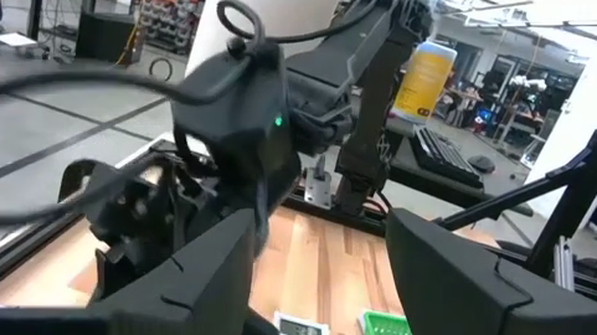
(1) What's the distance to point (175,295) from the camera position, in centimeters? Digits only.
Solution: 6.1
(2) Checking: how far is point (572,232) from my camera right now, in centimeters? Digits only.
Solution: 68.6
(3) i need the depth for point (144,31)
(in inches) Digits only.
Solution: 163.9
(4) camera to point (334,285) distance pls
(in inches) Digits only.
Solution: 21.4
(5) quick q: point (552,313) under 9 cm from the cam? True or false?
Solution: True.
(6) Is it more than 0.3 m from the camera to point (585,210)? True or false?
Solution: True.
